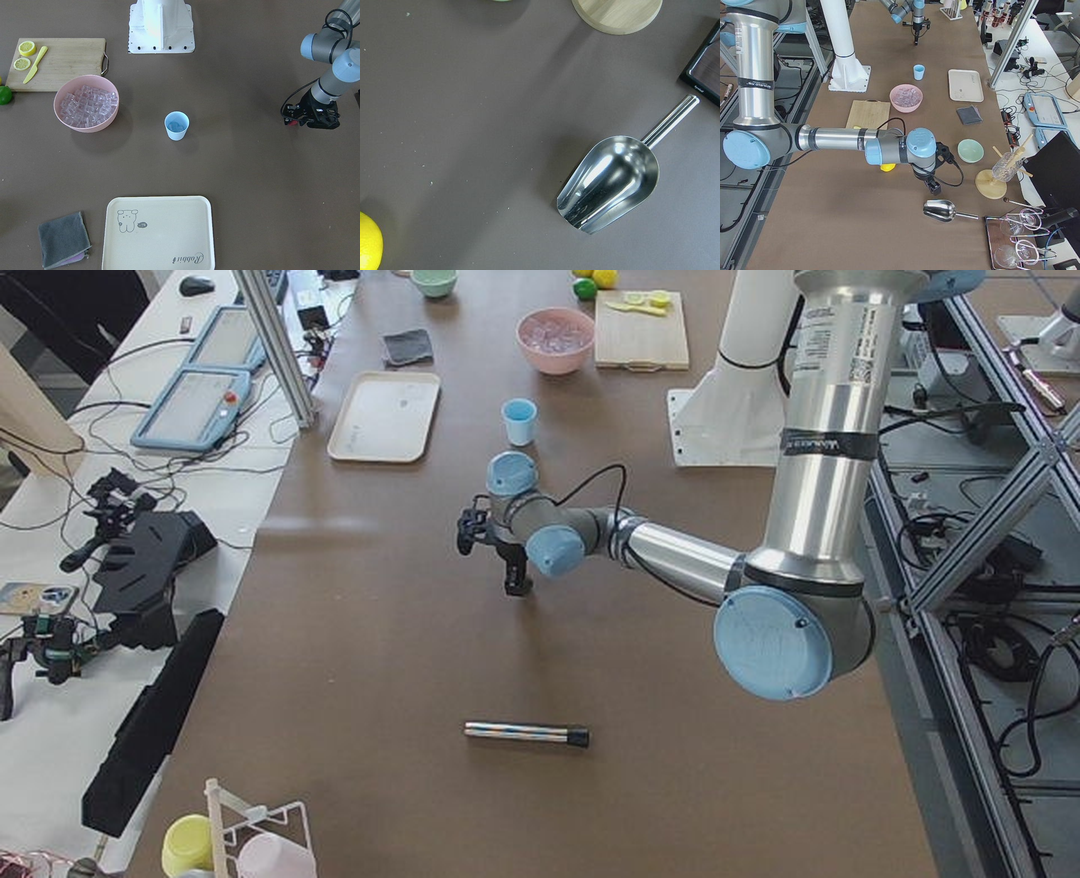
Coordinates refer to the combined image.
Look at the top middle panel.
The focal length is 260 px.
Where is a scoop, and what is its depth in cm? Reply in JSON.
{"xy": [611, 183], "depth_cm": 35.8}
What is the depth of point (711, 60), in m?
0.405
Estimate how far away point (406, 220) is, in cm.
35.7
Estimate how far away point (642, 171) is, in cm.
35.0
